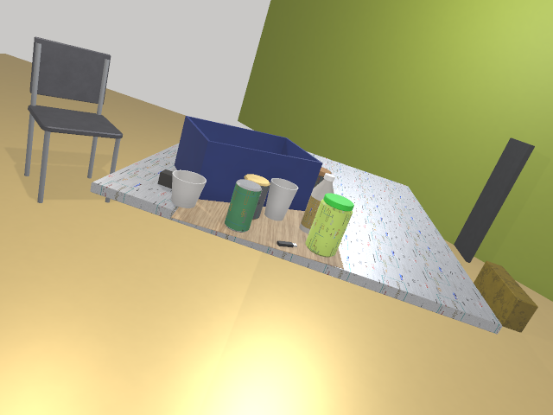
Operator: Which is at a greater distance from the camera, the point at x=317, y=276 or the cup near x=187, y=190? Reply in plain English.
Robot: The point at x=317, y=276 sits farther back.
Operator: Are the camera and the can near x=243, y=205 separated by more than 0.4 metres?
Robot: yes
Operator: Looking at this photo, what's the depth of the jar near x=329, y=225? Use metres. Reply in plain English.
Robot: Maybe 0.98 metres.
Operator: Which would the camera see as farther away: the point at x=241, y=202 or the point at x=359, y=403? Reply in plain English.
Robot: Probably the point at x=359, y=403.
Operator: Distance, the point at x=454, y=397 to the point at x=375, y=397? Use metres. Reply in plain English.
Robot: approx 0.45 metres
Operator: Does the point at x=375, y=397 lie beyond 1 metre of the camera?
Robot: yes
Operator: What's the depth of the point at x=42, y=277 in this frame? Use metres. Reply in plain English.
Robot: 1.71 metres from the camera.
